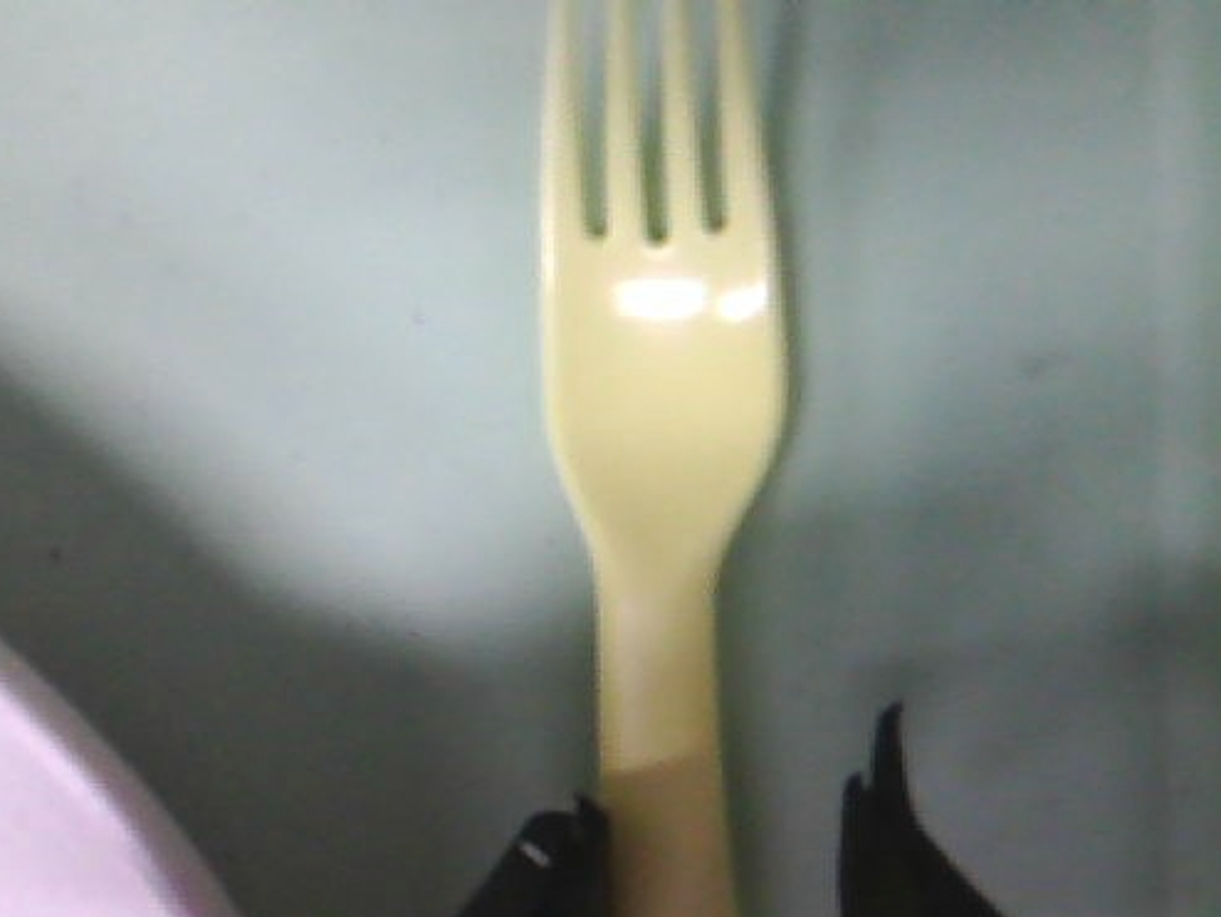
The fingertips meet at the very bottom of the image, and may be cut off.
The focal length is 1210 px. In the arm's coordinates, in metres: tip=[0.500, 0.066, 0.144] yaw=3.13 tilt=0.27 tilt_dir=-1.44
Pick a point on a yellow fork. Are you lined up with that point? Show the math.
Yellow fork: at (661, 322)
Where the gripper would land: (727, 865)
Gap right in the image ~ -0.006 m
Gap up in the image ~ 0.056 m
Image right, in the arm's axes = (cos(yaw), sin(yaw)) = (cos(3.13), sin(3.13)) = (-1.000, 0.012)
Image up, in the arm's axes = (-sin(yaw), cos(yaw)) = (-0.012, -1.000)
Move = gap right * image right + gap up * image up = -0.006 * (-1.000, 0.012) + 0.056 * (-0.012, -1.000) = (0.005, -0.056) m
Target = tip + move = (0.500, 0.066) + (0.005, -0.056) = (0.505, 0.010) m
Length of the move = sqrt(0.005**2 + (-0.056)**2) = 0.056 m
Lined up (within 0.02 m)? 0.056 >= 0.02, so no
